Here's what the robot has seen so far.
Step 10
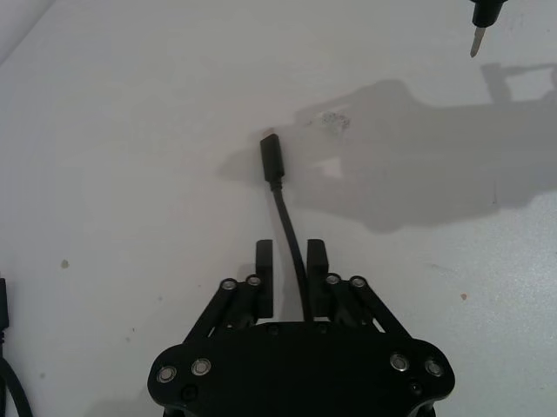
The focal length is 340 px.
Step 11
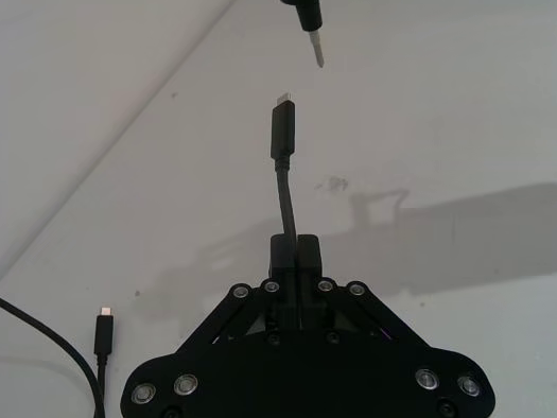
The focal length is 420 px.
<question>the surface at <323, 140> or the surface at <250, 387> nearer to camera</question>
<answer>the surface at <250, 387></answer>
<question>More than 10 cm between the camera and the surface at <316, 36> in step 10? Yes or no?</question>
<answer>yes</answer>
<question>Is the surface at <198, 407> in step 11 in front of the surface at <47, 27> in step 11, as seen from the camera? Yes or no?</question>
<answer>yes</answer>
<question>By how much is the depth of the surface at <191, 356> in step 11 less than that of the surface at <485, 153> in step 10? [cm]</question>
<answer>8.9 cm</answer>
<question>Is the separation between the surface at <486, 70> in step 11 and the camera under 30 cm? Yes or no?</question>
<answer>no</answer>
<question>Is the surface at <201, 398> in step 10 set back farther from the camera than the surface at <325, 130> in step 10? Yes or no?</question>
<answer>no</answer>
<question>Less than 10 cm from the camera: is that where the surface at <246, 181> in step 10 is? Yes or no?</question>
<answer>no</answer>
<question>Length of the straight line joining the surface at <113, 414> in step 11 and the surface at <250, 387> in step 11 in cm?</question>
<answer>19.2 cm</answer>
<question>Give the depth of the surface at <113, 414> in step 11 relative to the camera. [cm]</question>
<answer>25.5 cm</answer>
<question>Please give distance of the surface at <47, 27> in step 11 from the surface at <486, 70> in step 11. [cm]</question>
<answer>43.2 cm</answer>
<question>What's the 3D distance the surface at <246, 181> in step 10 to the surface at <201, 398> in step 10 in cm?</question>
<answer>13.1 cm</answer>
